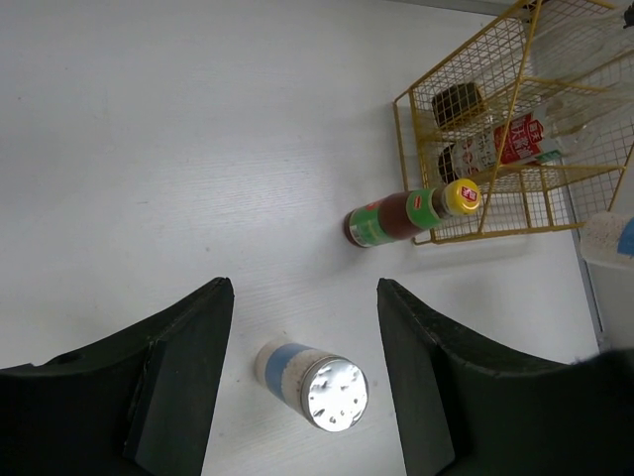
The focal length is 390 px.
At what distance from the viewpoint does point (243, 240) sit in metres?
0.447

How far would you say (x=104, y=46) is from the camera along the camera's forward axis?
410 millimetres

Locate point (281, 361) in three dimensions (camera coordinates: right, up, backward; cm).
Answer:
(-3.6, -11.2, -36.9)

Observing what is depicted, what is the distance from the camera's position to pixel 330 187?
0.504 m

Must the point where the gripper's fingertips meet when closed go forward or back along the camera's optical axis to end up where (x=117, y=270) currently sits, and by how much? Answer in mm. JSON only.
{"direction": "forward", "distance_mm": 240}

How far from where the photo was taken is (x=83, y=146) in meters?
0.390

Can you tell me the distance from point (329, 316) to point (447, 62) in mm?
345

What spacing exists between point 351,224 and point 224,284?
1.171 ft

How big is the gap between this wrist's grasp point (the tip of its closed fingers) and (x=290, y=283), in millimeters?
318

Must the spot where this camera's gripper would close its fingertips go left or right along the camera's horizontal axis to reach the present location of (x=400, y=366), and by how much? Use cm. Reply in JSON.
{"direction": "right", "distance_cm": 2.8}

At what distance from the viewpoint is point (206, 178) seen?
1.436ft

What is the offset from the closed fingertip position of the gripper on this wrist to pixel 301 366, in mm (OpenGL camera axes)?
(-10, -89, -182)

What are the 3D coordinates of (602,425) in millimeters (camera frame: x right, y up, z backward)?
(27, -17, -36)

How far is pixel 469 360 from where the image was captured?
0.070m

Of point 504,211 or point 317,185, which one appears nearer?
point 317,185

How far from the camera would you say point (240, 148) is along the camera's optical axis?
1.505 feet

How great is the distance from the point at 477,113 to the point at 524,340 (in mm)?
370

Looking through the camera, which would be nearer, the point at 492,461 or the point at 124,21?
the point at 492,461

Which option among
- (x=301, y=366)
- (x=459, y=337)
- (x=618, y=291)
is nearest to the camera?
(x=459, y=337)

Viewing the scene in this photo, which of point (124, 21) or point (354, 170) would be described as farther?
point (354, 170)

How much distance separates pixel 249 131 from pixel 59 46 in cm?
20.6

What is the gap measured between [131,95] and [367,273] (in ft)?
1.132

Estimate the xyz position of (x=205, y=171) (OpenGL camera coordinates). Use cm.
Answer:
(-12.9, 8.2, -43.8)

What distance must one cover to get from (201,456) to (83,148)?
38.0cm

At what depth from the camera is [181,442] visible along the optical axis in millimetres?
95

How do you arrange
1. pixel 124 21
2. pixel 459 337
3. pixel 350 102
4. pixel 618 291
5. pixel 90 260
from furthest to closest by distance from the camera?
1. pixel 618 291
2. pixel 350 102
3. pixel 124 21
4. pixel 90 260
5. pixel 459 337

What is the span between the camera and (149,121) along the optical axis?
1.375ft
